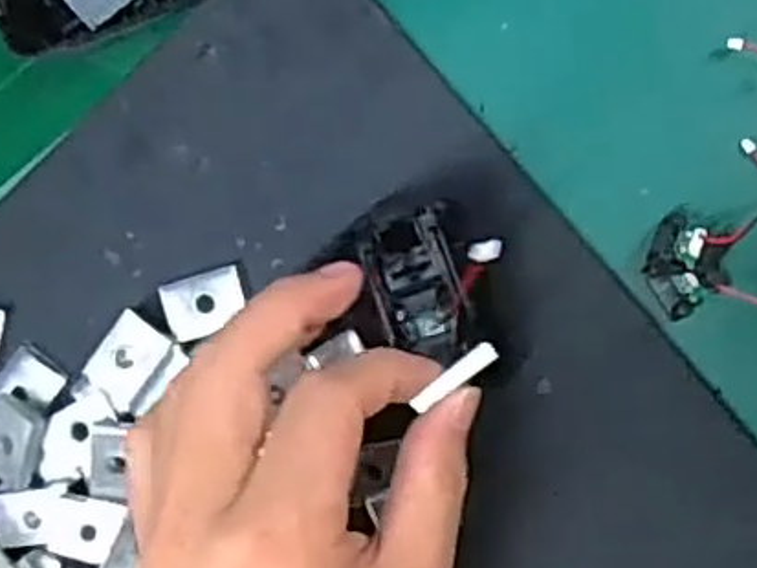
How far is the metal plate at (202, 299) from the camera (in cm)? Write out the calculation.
Endpoints: (164, 318), (244, 292)
Physical span ≈ 2.8 cm
Span in pixels = √((244 − 164)² + (318 − 292)²) = 84 px
Focal length ≈ 1070 px
Distance from the camera = focal length × physical span ÷ span in pixels = 1070 × 2.8 ÷ 84 = 35.7 cm
